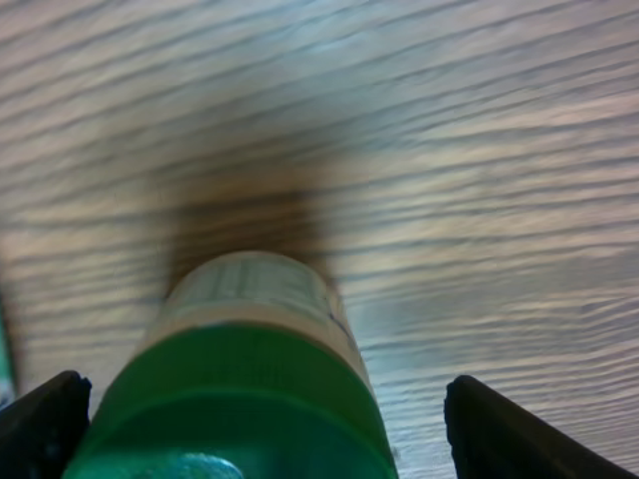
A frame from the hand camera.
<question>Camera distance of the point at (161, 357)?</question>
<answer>Approximately 3.2 in.</answer>
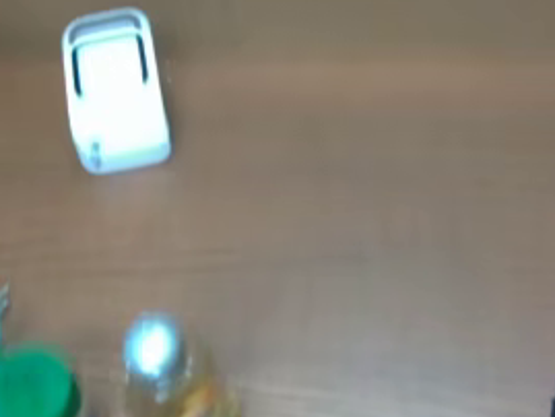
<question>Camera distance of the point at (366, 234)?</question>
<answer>Approximately 22.8 in.</answer>
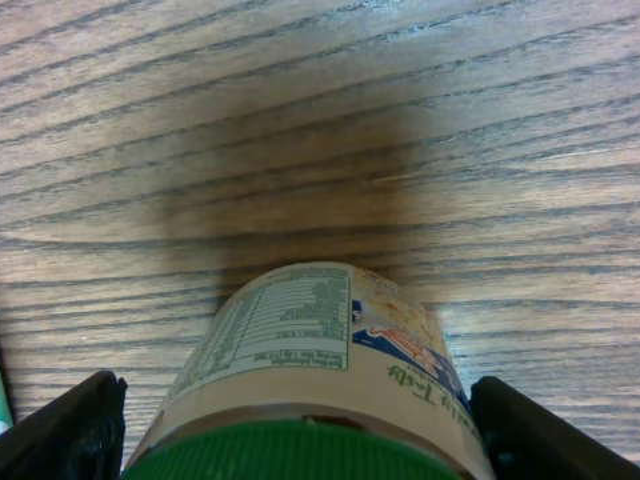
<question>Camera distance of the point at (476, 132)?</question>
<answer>Approximately 4.1 in.</answer>
